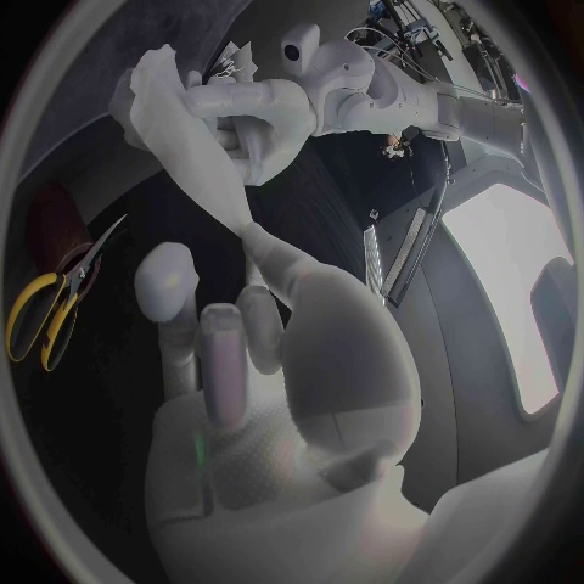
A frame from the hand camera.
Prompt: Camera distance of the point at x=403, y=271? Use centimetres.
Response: 58.1 cm

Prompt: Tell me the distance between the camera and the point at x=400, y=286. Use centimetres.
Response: 57.9 cm

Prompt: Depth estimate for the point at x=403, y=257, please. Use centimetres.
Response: 59.5 cm

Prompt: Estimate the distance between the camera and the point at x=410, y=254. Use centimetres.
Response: 56.4 cm

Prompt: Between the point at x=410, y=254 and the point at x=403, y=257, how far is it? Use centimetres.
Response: 3.6 cm

